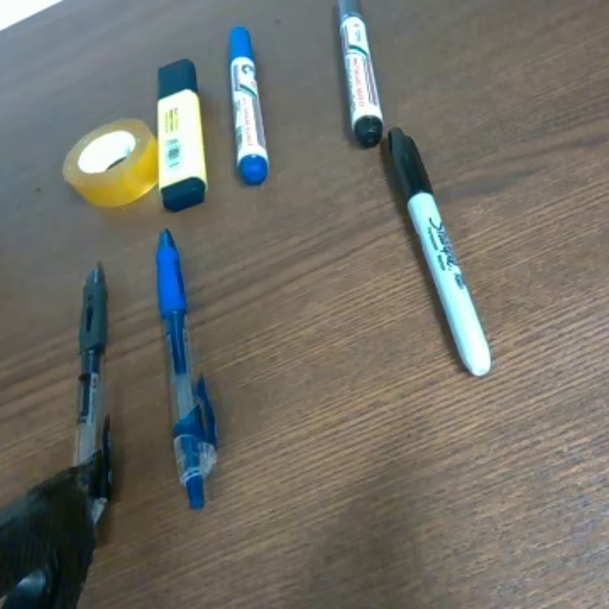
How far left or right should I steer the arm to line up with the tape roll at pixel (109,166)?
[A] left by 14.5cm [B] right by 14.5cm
A

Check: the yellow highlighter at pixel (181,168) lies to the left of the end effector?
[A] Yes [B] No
A

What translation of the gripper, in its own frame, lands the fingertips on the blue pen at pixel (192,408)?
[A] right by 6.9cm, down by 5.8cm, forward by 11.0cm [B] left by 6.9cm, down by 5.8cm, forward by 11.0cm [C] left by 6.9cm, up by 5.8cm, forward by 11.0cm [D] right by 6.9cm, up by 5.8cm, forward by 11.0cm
B

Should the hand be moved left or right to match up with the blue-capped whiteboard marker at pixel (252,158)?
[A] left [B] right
A

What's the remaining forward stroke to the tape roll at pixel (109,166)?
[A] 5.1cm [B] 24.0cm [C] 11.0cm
B

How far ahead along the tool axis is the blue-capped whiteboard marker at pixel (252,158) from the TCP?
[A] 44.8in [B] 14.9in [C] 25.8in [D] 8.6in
D

